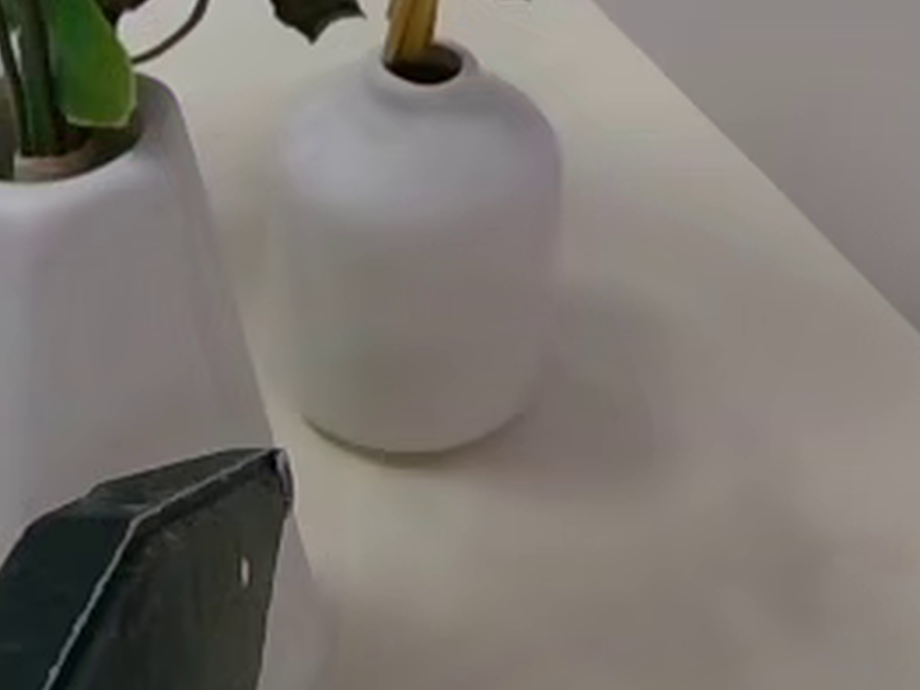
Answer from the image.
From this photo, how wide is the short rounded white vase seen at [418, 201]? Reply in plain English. It's about 0.067 m across.
